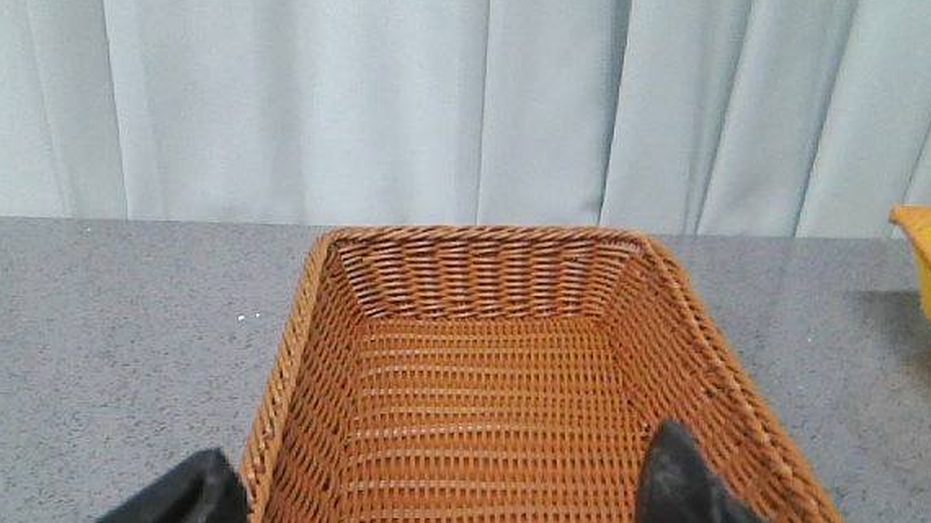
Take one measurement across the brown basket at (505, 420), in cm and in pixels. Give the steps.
Real size ≈ 24.3 cm
Edge pixels: (247, 448), (780, 429)
Size in pixels = √((780 − 247)² + (448 − 429)²) = 533 px
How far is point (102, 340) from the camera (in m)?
0.546
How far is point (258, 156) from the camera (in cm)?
70.3
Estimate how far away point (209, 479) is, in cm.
10.0
